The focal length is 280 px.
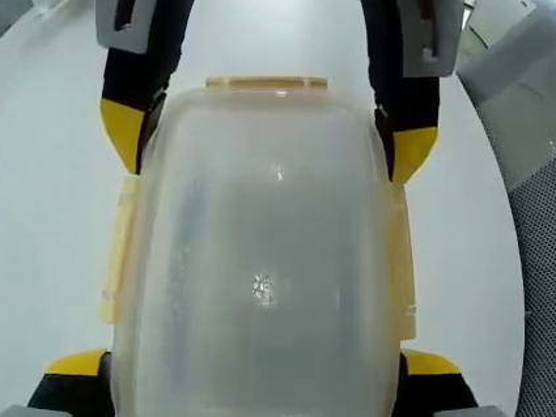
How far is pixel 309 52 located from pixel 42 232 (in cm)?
29.6

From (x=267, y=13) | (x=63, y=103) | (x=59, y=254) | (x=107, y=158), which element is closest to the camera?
(x=59, y=254)

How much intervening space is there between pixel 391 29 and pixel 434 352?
178 mm

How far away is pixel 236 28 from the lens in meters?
0.265

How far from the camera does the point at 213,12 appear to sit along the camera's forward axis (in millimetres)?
286

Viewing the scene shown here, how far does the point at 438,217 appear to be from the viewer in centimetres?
17.6

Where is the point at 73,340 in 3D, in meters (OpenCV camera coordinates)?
(-0.143, 0.091, 0.138)

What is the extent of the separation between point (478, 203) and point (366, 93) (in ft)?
0.435

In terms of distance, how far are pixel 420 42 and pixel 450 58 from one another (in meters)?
0.014

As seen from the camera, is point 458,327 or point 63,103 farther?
point 63,103

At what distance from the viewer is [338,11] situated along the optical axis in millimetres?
287

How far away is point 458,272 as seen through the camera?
6.31 inches

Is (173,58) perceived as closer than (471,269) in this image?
Yes

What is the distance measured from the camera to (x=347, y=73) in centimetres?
23.1

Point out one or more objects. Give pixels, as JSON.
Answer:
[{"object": "clear plastic food container", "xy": [262, 288]}]

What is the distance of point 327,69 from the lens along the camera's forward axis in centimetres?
23.2

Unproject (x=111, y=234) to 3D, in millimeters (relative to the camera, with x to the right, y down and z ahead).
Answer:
(-117, 17, 170)

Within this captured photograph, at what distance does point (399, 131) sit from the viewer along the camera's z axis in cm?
10.3
